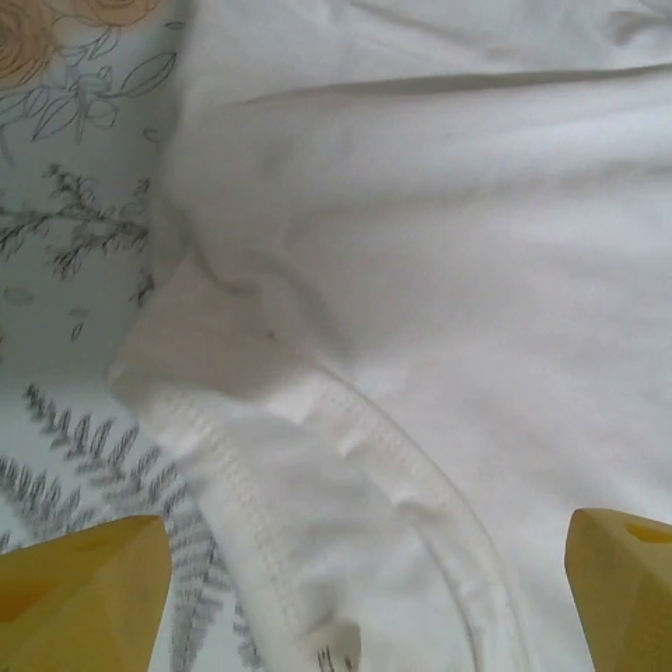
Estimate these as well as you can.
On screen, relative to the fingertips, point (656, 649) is lower.
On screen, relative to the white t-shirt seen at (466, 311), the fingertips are lower.
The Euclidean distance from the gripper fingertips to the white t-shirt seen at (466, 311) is 10 centimetres.
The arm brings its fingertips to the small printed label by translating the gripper 1 centimetre left, 8 centimetres down and 4 centimetres forward.
